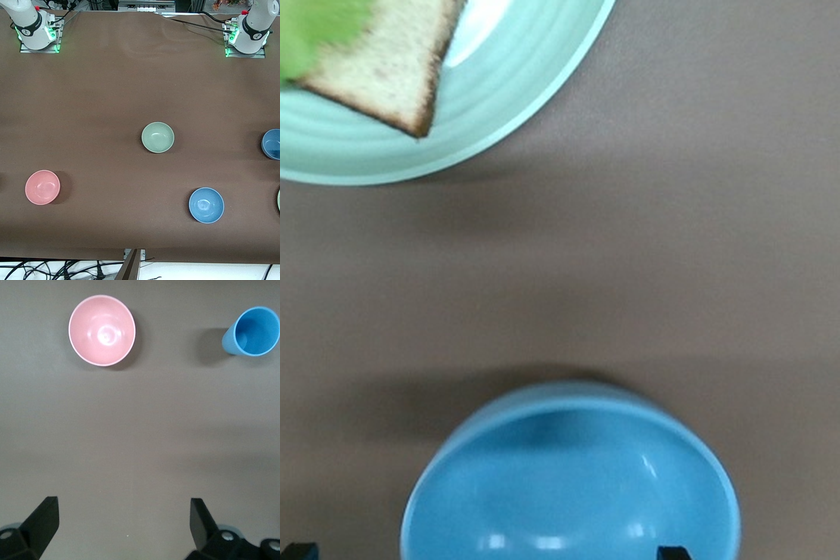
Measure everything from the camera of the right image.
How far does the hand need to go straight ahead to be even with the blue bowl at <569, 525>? 4.2 inches
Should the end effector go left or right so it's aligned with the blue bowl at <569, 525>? right
